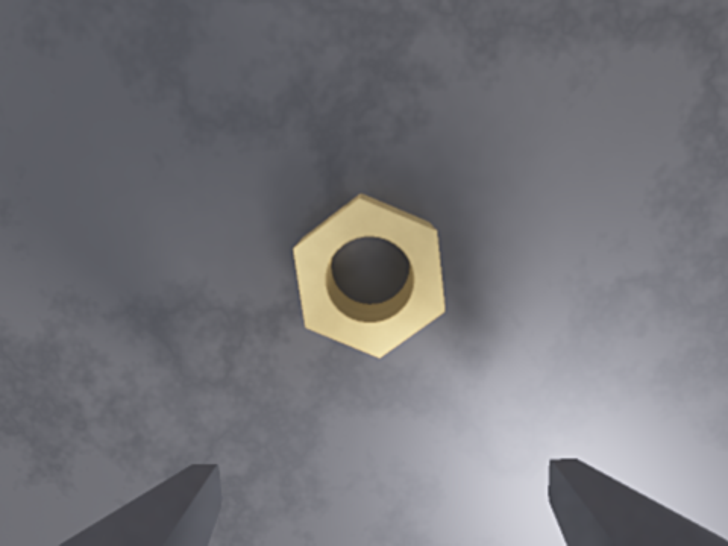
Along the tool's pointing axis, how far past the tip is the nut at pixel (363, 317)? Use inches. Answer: Something like 0.7 in.
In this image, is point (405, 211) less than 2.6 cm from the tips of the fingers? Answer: No
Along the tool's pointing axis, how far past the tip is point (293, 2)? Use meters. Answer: Roughly 0.032 m.
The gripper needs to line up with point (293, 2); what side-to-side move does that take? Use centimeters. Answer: Something like 2.1 cm to the left.
